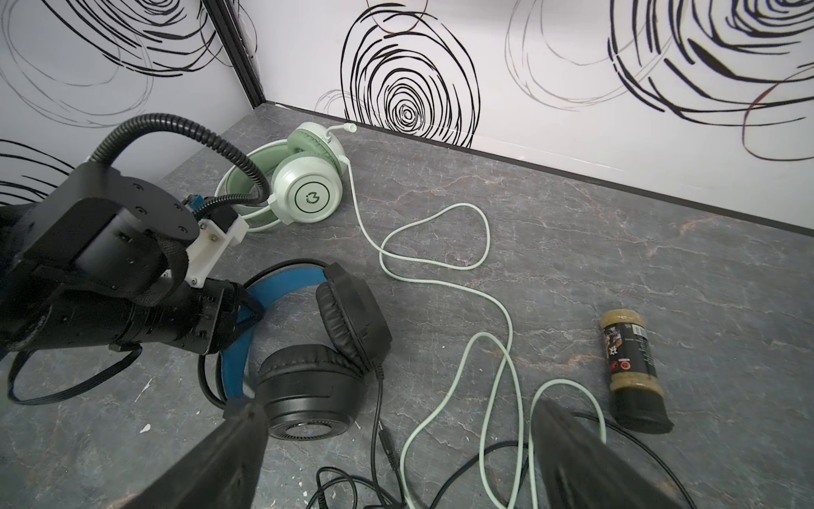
Query: If the robot must leave behind whichever item appears nearer the top of the photo, which of the black headphones or the green headset does it take?
(A) the black headphones (B) the green headset
Result: A
Query: If a radar at the camera scanned the scene, which of the green headset or the black headphones would give the longer echo delay?
(A) the black headphones (B) the green headset
Result: B
Query: Suppose the black headphones stays put and the gripper edges right from the camera's view. Does the gap between them shrink?
(A) yes (B) no
Result: B
Query: If the green headset and the black headphones were lined up directly in front of the lens without changing how far each is from it, which would stay fully visible, the black headphones or the green headset?
(A) the green headset (B) the black headphones
Result: B
